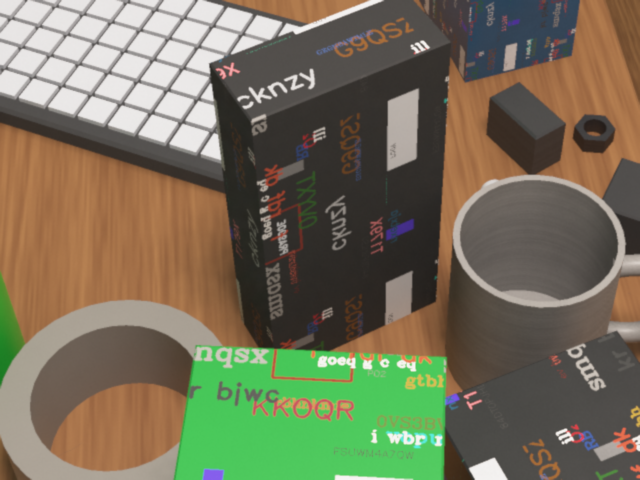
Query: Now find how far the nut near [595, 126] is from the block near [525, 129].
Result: About 5.6 centimetres.
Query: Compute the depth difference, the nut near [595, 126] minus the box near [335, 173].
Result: About 18.1 centimetres.
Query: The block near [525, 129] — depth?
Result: About 72.6 centimetres.
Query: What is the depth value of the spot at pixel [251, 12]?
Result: About 81.5 centimetres.
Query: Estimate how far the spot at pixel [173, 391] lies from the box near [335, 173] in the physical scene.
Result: About 15.3 centimetres.
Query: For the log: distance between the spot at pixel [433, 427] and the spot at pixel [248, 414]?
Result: About 6.1 centimetres.
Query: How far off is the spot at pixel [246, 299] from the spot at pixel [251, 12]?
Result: About 22.4 centimetres.
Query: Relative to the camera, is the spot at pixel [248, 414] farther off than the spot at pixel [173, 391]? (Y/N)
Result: N.
